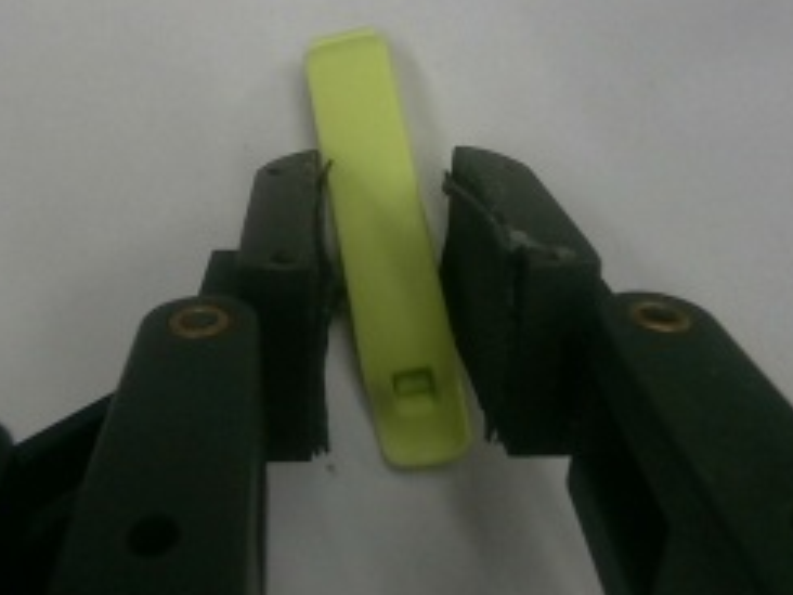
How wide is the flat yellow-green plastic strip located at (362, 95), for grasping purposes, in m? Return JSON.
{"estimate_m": 0.012}

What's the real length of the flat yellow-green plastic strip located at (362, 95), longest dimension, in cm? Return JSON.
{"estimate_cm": 6.6}

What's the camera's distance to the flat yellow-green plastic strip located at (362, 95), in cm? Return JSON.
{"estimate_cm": 10.6}

